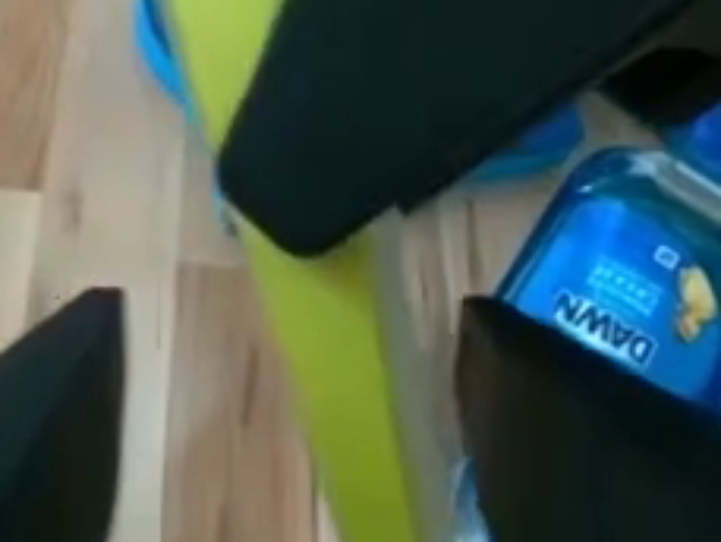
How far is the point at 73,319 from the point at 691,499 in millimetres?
55

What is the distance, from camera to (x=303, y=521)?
295mm

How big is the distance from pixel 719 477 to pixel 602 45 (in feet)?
0.11

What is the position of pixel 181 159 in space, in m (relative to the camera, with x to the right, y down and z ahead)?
(-0.061, -0.038, 0.337)

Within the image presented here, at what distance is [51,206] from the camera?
315 mm

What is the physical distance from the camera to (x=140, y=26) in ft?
1.16

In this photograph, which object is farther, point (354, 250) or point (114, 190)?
point (114, 190)

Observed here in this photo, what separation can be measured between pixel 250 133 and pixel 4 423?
0.100 ft

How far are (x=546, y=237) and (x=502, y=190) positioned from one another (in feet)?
0.16

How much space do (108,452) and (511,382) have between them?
0.04m

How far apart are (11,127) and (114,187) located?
41 millimetres

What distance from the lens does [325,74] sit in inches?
3.30

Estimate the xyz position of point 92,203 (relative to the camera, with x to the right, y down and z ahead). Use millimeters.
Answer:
(-86, -22, 320)

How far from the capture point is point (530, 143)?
363 mm

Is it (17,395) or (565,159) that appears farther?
(565,159)

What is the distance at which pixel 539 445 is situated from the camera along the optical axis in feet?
0.30

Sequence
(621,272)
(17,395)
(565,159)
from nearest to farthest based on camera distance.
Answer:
(17,395), (621,272), (565,159)

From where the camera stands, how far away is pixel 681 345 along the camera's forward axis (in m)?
0.31

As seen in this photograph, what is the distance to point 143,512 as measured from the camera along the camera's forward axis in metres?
0.28

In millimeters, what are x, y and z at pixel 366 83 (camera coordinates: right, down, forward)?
(0, -15, 84)

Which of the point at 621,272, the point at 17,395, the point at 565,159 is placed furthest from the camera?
the point at 565,159

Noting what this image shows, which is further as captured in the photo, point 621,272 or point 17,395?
point 621,272

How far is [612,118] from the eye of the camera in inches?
15.67
